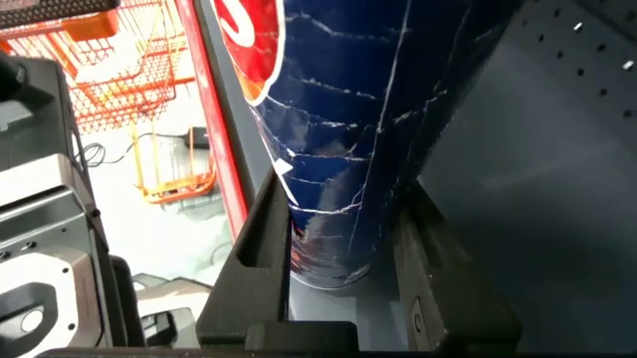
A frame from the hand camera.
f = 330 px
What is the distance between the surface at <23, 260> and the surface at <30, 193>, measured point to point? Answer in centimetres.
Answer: Roughly 7.5 cm.
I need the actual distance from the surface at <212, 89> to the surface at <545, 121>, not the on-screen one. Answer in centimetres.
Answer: Roughly 29.7 cm.
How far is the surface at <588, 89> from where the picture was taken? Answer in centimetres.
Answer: Roughly 27.4 cm.
